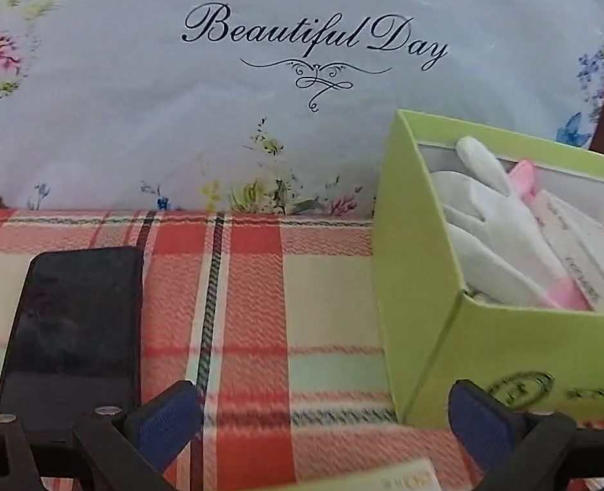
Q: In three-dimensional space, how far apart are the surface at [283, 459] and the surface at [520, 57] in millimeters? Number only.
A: 305
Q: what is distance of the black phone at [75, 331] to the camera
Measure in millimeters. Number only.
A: 225
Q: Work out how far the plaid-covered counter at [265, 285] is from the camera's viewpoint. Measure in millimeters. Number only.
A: 279
